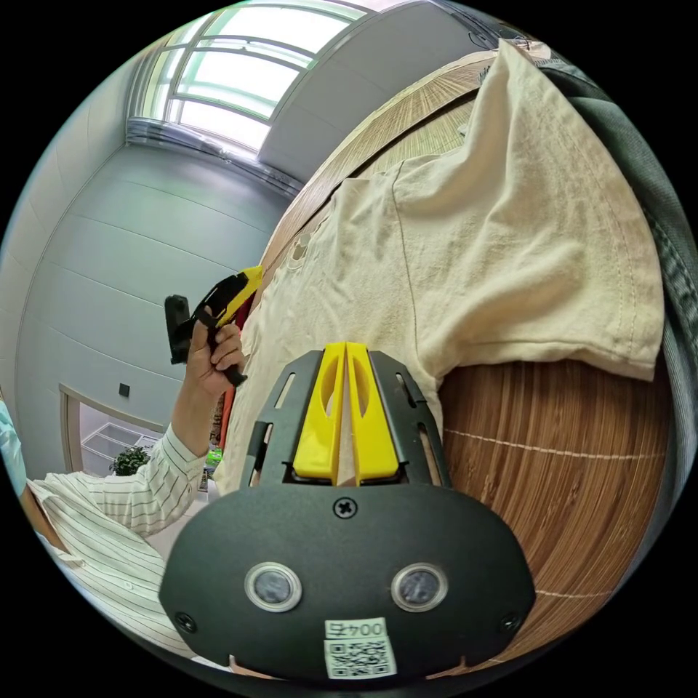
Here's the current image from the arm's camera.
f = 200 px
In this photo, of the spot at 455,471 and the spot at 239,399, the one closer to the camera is the spot at 455,471.
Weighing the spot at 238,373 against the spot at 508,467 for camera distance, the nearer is the spot at 508,467.
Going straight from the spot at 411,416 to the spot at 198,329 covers 0.27 m.
